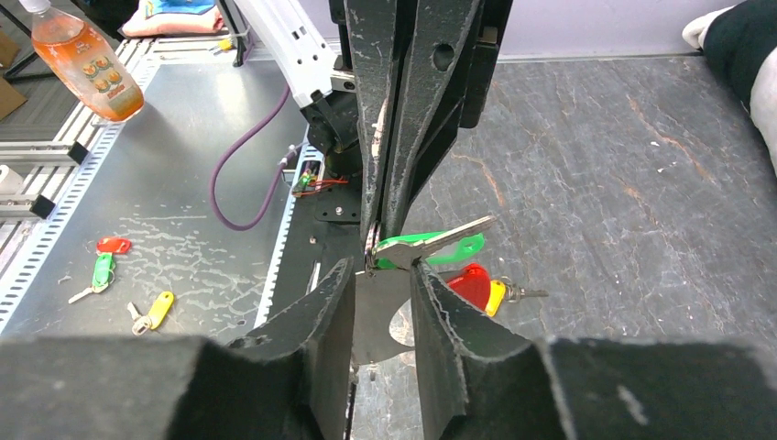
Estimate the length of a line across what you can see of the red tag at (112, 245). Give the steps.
Physical size: about 5.0 cm
Edge pixels: (96, 245), (130, 245)
Size in the image = 130 - 96 = 34 px
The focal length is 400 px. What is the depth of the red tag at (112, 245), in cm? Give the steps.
Distance = focal length * physical size / size in the image = 400 * 5.0 / 34 = 58.8 cm
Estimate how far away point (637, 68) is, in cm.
62.9
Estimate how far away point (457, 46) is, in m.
0.136
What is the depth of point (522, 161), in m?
0.558
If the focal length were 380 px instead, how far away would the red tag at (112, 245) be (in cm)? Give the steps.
Distance = focal length * physical size / size in the image = 380 * 5.0 / 34 = 55.9 cm
